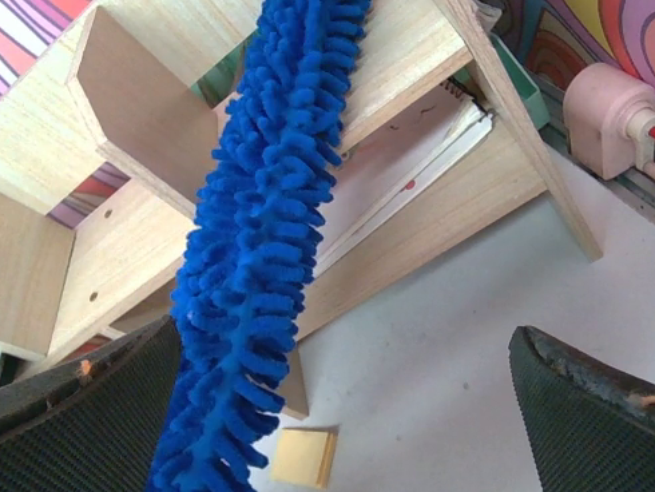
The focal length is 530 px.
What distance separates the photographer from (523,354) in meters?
0.14

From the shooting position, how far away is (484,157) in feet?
1.34

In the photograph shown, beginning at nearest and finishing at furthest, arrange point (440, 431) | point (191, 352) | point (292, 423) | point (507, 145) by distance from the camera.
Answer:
point (191, 352)
point (507, 145)
point (440, 431)
point (292, 423)

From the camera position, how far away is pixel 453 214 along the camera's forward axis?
0.40 metres

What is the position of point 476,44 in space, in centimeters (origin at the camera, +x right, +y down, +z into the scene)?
(8.0, -10.8, 28.6)

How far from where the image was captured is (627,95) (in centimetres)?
42.6

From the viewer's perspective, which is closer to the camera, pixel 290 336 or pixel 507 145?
pixel 290 336

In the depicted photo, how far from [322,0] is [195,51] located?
5.11 inches

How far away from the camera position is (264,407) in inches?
9.28

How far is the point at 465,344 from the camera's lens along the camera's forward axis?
18.66 inches

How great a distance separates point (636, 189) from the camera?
1.561 ft

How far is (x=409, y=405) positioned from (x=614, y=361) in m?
0.18

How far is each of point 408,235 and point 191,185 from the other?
0.17 m

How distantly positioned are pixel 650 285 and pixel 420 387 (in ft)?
0.69

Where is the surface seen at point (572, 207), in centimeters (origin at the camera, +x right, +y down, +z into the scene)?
(18.2, -2.8, 38.6)

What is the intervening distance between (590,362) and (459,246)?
17.20 inches

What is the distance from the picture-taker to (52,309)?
43.4 centimetres

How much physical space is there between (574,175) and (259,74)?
0.33m

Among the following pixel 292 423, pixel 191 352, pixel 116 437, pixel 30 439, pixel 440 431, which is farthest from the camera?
pixel 292 423

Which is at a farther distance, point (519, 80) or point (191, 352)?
point (519, 80)

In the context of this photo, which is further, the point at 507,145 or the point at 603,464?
the point at 507,145

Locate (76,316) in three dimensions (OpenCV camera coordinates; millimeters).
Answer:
(-192, 54, 410)

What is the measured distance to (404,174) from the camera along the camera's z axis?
42.5 centimetres
